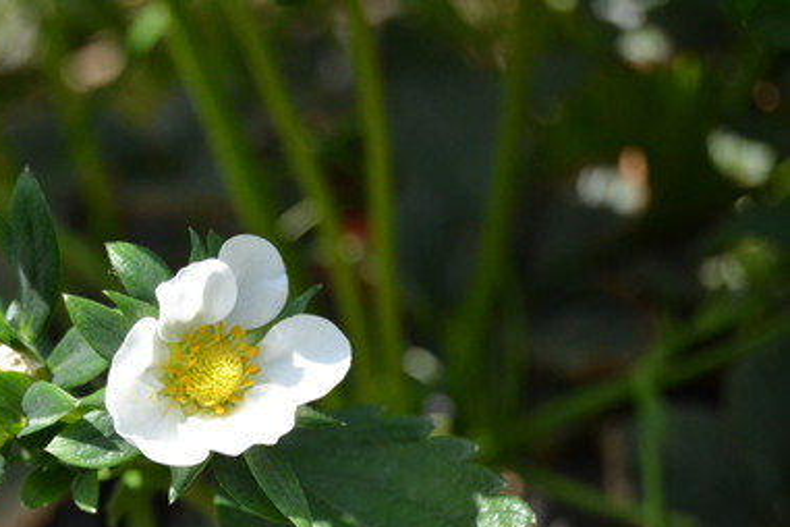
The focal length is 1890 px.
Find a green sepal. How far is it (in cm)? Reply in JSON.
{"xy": [32, 256], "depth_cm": 21.0}
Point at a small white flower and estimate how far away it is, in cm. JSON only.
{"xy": [216, 359], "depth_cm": 20.5}
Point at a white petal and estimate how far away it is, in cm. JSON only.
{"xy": [148, 401], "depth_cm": 19.6}
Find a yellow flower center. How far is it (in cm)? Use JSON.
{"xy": [210, 370], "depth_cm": 20.5}
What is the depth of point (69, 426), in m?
0.199
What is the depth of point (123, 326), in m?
0.201
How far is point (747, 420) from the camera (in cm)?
28.9
